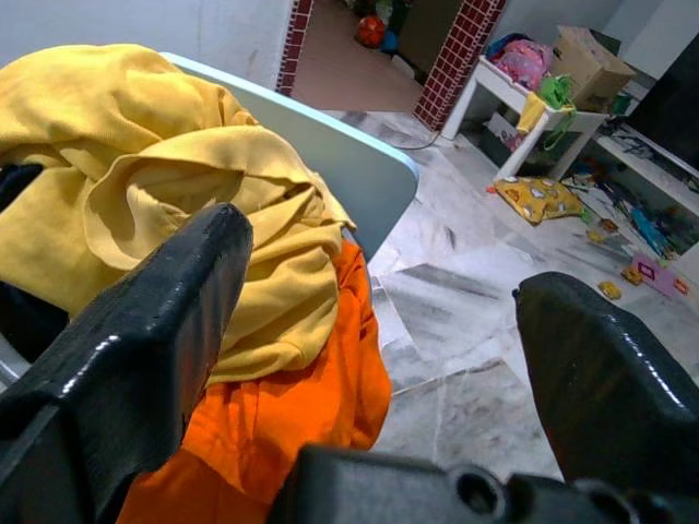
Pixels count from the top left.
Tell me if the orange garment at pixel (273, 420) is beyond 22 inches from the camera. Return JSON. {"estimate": false}
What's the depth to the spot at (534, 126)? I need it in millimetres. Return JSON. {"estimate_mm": 1614}
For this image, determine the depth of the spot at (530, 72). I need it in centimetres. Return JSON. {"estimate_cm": 161.4}
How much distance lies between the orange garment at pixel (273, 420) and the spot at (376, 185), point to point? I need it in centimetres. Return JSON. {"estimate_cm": 33.0}
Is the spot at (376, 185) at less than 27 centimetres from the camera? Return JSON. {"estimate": false}
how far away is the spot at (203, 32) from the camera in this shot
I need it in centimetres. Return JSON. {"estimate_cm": 119.2}
